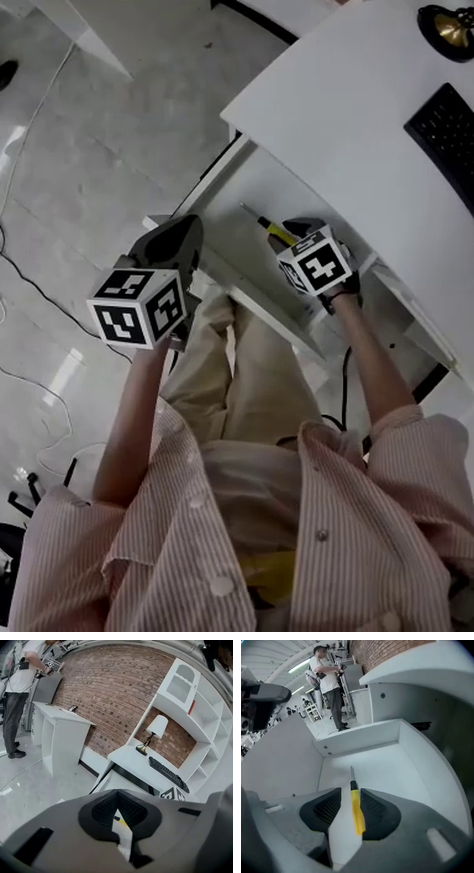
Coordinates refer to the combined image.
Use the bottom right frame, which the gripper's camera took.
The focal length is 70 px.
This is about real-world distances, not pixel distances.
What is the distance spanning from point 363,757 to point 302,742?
18.5 cm

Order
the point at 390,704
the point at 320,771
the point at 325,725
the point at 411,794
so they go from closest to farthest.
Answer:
the point at 411,794, the point at 390,704, the point at 320,771, the point at 325,725

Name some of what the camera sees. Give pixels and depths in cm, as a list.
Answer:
- open drawer (402, 772): 17.0 cm
- yellow-handled screwdriver (356, 813): 11.9 cm

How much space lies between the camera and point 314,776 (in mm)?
181

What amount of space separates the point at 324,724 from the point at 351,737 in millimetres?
2434

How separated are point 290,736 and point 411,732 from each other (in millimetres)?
299

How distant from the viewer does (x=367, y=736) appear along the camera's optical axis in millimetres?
210

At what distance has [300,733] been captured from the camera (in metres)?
0.151

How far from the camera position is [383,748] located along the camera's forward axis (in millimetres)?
228

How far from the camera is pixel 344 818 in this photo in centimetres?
12.8

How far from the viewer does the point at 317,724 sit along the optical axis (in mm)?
2323

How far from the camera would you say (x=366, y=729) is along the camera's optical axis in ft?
0.630

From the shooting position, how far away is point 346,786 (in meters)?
0.175

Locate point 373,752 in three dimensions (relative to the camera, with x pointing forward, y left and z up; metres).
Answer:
(0.224, -0.053, 0.014)

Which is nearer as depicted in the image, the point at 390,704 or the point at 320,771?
the point at 390,704

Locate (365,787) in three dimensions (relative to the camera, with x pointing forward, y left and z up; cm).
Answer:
(16.6, -2.1, -7.7)

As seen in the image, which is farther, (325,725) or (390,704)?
(325,725)

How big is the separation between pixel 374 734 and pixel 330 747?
0.150 metres
